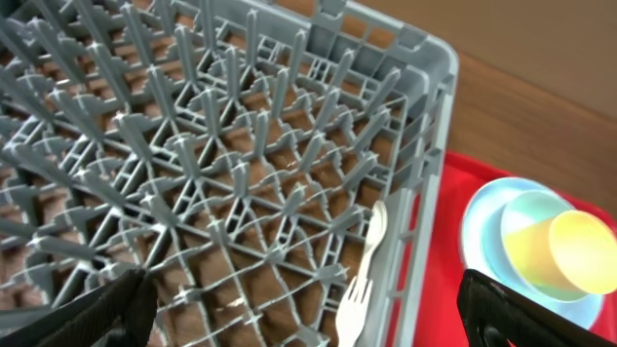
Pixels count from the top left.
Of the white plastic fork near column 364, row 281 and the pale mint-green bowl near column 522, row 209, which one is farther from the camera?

the pale mint-green bowl

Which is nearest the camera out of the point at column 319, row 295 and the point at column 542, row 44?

the point at column 319, row 295

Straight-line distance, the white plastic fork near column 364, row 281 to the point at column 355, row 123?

about 7.7 inches

